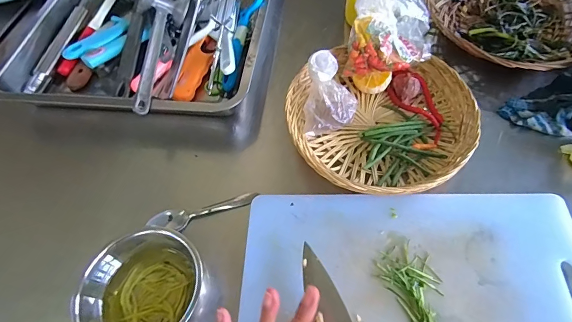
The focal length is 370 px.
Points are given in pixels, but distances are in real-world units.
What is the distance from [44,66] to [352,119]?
0.45 metres

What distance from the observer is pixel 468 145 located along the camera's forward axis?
1.340 feet

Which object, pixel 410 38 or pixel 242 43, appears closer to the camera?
pixel 410 38

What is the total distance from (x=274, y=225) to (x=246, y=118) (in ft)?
0.65

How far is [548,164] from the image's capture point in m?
0.42

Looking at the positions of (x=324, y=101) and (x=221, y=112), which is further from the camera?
(x=221, y=112)

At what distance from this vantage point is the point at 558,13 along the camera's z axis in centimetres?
51.5

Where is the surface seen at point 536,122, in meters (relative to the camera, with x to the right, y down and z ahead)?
(0.319, -0.049, 0.437)

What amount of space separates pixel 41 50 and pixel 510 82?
2.285 feet

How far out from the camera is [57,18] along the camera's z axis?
585 mm

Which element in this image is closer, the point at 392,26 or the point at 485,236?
the point at 485,236

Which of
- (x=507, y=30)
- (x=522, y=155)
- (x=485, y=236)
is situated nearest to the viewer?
(x=485, y=236)

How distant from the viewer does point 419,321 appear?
34.4 cm

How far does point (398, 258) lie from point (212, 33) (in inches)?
15.53

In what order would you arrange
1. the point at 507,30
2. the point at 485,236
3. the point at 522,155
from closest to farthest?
the point at 485,236 < the point at 522,155 < the point at 507,30

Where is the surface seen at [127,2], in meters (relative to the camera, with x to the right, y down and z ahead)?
(-0.243, -0.247, 0.577)

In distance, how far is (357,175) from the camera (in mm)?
427

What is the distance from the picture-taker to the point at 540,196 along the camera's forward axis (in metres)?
0.39

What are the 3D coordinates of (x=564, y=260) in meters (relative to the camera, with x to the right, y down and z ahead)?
(0.286, 0.102, 0.358)

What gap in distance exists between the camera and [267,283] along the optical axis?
375mm

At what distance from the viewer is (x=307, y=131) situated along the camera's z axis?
0.44 meters

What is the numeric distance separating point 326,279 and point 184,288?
0.475 feet

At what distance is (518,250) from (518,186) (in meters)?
0.09
